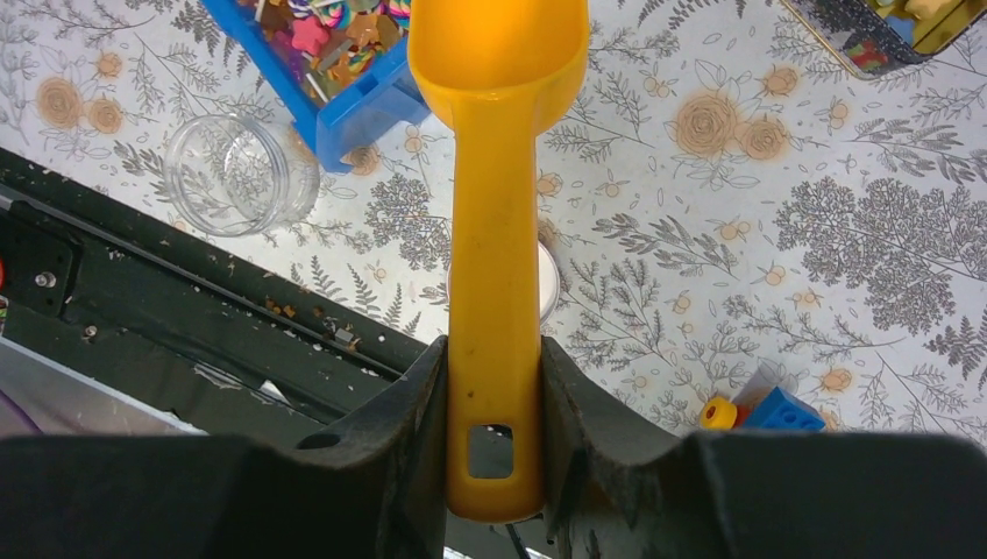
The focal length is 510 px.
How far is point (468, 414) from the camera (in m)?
0.113
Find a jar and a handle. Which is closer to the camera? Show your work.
Jar: at (241, 165), depth ≈ 39.6 cm
Handle: at (495, 342), depth ≈ 11.4 cm
Depths: 11.4 < 39.6
Closer: handle
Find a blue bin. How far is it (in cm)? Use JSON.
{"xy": [382, 101], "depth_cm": 28.8}
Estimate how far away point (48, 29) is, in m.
0.394
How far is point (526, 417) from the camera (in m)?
0.113
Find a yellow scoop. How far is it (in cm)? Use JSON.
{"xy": [498, 51], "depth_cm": 12.6}
